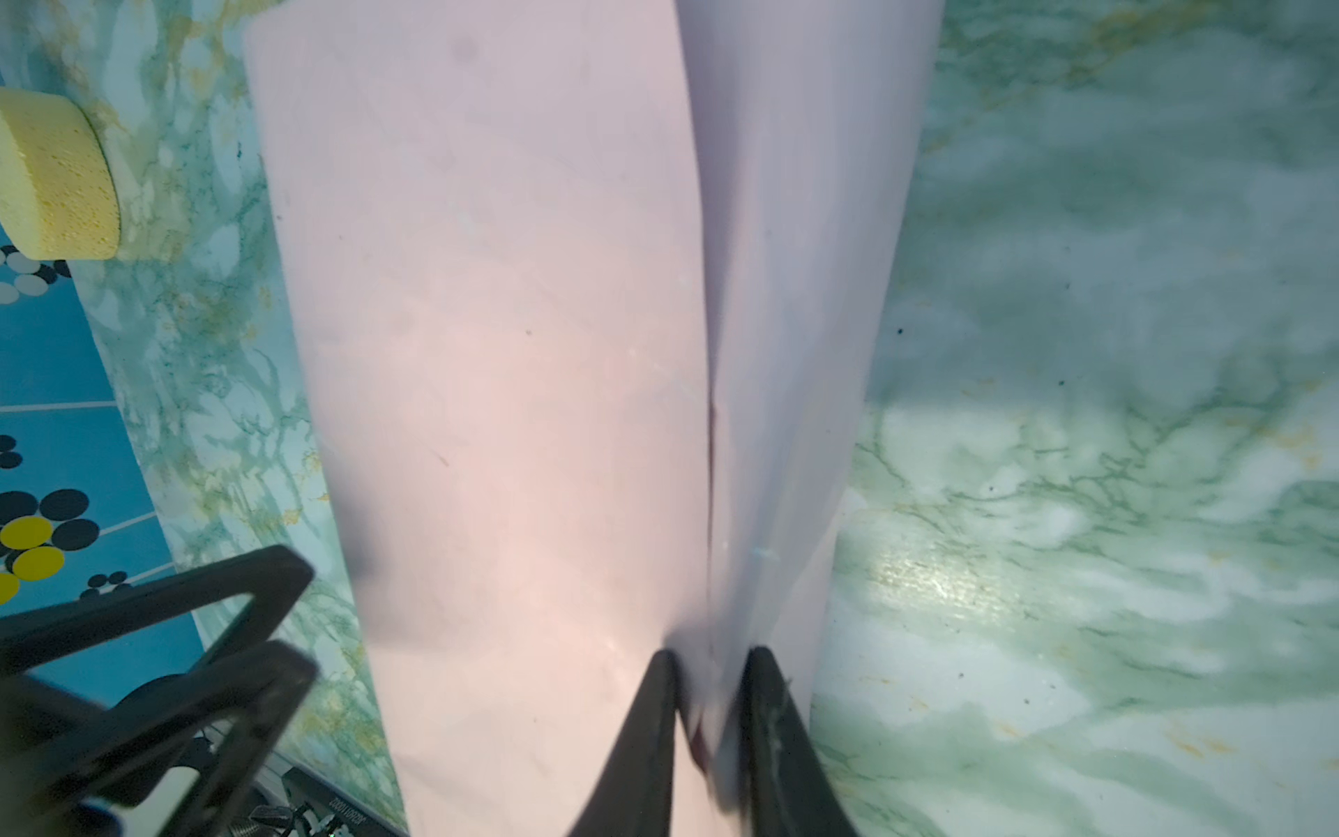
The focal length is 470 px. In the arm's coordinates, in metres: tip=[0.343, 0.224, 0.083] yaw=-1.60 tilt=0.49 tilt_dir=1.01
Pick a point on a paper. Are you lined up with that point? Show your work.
Paper: pixel (532, 353)
Going straight down, the gripper lands at: (792, 519)
Offset right in the picture ≈ -0.031 m
Offset up in the picture ≈ 0.060 m
Picture right, in the arm's axes = (cos(yaw), sin(yaw)) = (cos(-1.60), sin(-1.60)) = (-0.029, -1.000)
Picture up, in the arm's axes = (-sin(yaw), cos(yaw)) = (1.000, -0.029)
Move = offset right * picture right + offset up * picture up = -0.031 * (-0.029, -1.000) + 0.060 * (1.000, -0.029) = (0.061, 0.029) m
New position = tip + move = (0.343, 0.224) + (0.061, 0.029) = (0.404, 0.253) m
Length of the move = sqrt(0.061^2 + 0.029^2) = 0.068 m
Lined up (within 0.02 m)? 0.068 >= 0.02, so no
